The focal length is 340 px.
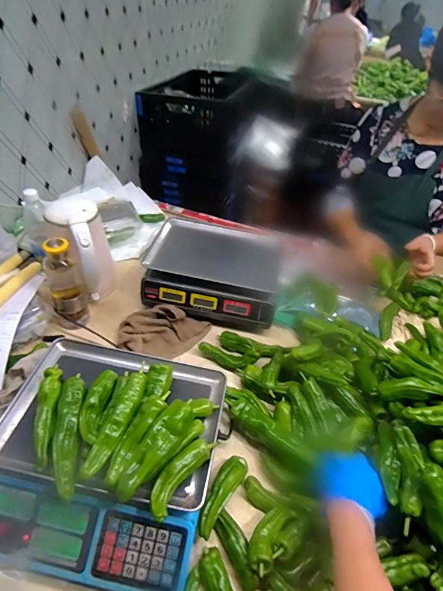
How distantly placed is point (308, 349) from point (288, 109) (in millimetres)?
1995

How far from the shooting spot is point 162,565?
483 millimetres

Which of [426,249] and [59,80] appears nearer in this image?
[426,249]

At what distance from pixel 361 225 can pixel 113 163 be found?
0.986m

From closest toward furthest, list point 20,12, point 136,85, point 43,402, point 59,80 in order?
point 43,402
point 20,12
point 59,80
point 136,85

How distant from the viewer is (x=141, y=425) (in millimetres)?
512

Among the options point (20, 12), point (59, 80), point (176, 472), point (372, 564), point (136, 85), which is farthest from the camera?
point (136, 85)

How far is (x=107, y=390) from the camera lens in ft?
1.896

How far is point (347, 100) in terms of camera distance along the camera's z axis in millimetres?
2414

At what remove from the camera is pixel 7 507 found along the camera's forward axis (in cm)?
50.4

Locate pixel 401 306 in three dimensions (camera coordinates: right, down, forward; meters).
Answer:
(0.514, 0.032, 0.980)

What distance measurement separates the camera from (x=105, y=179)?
4.145 ft

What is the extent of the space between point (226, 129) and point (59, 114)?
723mm

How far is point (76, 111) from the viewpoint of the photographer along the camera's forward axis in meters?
1.072

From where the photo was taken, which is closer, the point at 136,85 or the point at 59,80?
the point at 59,80

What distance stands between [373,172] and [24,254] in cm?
106.7

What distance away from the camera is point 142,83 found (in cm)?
141.8

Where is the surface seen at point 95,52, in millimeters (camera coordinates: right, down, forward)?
(-394, -758, 1072)

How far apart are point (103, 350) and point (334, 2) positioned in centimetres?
265.5

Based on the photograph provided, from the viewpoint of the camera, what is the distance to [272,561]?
0.494 meters

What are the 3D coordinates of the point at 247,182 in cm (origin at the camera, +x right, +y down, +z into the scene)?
(12.9, -56.8, 172.7)

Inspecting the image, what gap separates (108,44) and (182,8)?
611mm

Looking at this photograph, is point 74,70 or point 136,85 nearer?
point 74,70
